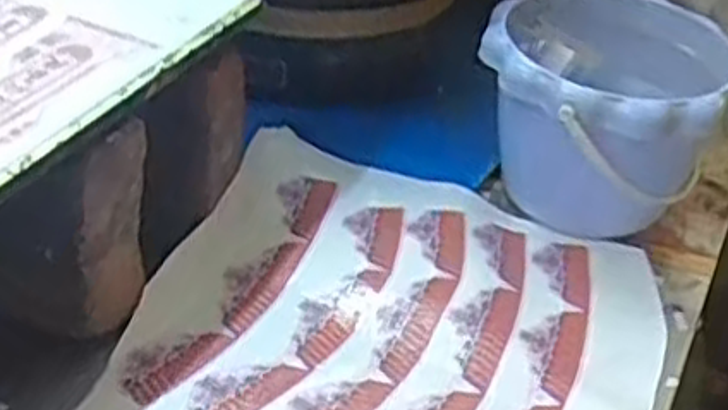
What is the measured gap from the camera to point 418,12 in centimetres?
71.8

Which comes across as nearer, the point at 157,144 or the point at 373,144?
the point at 157,144

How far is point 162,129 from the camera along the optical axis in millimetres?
530

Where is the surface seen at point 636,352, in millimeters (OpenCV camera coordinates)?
(149, 81, 580)

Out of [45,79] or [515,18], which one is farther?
[515,18]

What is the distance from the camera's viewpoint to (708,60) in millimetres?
656

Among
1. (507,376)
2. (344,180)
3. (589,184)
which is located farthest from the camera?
(344,180)

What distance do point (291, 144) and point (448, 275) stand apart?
144 millimetres

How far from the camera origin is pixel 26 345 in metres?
0.547

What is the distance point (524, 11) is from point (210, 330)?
11.60 inches

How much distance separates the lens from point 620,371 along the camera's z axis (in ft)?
1.859

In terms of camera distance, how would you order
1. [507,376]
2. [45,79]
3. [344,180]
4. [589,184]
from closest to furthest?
[45,79] < [507,376] < [589,184] < [344,180]

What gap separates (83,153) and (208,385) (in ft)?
0.426

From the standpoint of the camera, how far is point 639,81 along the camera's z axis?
68.5 centimetres

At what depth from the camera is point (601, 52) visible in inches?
27.47

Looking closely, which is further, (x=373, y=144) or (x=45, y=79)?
(x=373, y=144)

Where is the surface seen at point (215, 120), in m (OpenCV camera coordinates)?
(-0.078, -0.044, 0.571)

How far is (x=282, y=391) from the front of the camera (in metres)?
0.544

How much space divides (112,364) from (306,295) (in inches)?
4.42

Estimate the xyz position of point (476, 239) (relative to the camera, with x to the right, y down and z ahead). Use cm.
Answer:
(6.8, 2.1, 64.4)

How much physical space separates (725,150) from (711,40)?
4.27 inches

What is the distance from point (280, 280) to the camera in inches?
23.94

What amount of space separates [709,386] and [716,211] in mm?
528
